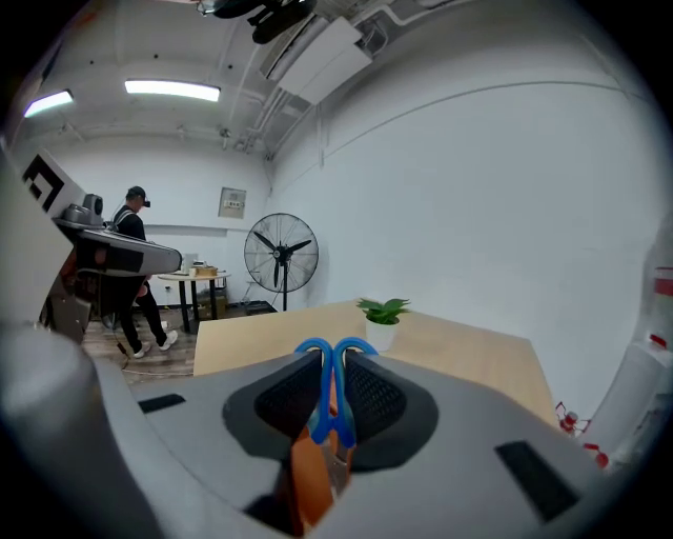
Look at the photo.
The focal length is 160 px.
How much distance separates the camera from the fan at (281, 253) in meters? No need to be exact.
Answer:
Relative to the camera, the fan at (281, 253) sits at a depth of 1.4 m.
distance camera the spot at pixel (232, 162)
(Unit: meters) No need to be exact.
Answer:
The distance from the camera to the spot at pixel (232, 162) is 2.1 m.
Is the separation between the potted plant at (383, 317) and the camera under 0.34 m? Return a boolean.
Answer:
false
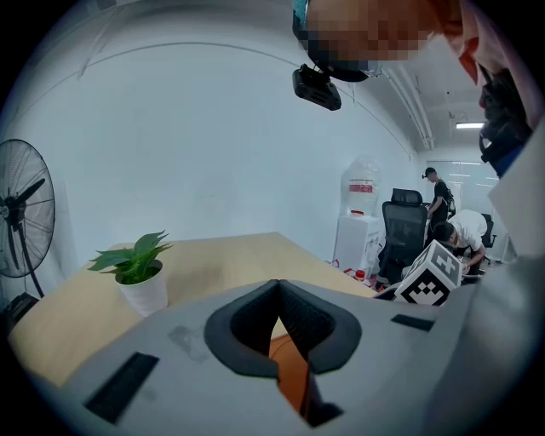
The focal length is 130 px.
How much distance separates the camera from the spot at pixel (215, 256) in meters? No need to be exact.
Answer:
Relative to the camera, the spot at pixel (215, 256) sits at a depth of 0.5 m.
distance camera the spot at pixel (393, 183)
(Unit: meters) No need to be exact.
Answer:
The distance from the camera to the spot at pixel (393, 183) is 1.6 m.
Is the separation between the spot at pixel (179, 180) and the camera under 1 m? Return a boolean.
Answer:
true
